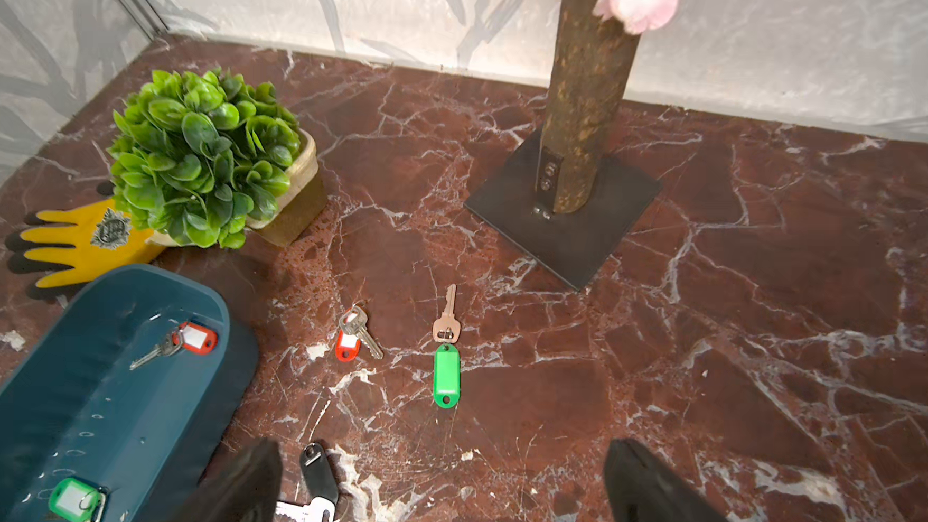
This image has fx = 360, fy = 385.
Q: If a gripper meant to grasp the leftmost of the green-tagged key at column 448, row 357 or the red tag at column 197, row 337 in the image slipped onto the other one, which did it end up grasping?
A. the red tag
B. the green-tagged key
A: B
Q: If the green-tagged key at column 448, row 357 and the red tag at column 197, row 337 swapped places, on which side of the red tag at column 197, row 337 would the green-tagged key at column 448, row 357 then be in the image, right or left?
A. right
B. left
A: B
